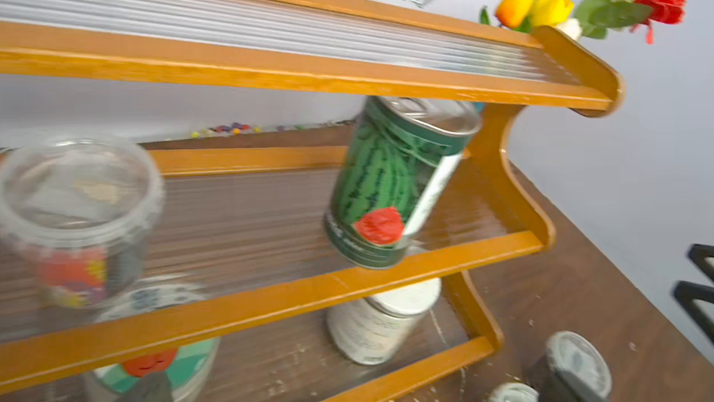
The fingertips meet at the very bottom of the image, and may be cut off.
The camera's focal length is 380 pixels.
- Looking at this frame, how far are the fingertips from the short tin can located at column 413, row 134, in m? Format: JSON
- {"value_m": 0.15}
